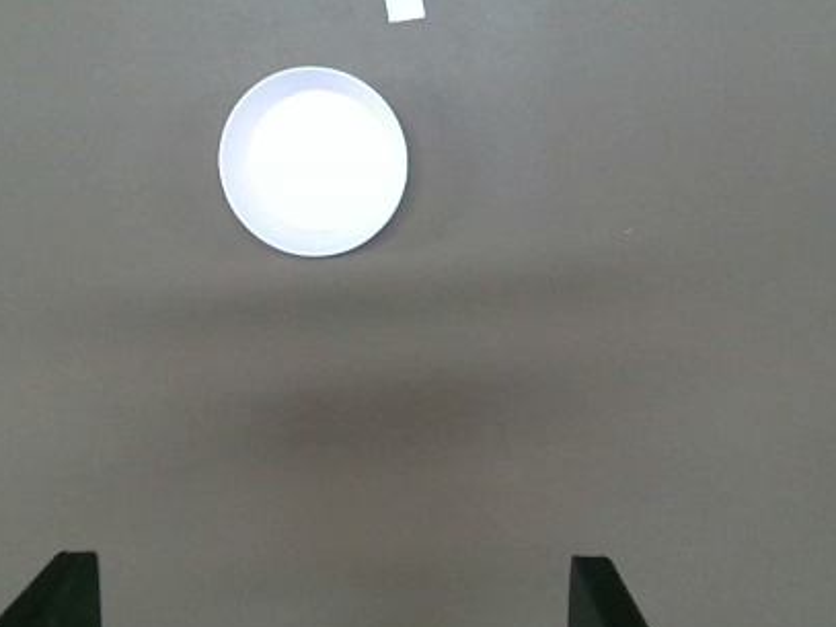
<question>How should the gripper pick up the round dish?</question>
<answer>Grip it gently by the rim</answer>
<question>Ignore everything else; how wide is the white bowl located at (x=311, y=161)? No need to be exact.</question>
<answer>About 12 cm.</answer>
<question>camera to the white bowl located at (x=311, y=161) distance pls
No need to be exact.</question>
<answer>About 54 cm.</answer>
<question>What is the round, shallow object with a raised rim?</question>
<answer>A white bowl or dish</answer>
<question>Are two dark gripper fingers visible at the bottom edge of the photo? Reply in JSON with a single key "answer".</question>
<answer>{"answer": "yes"}</answer>
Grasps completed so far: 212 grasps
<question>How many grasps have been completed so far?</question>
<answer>212 grasps</answer>
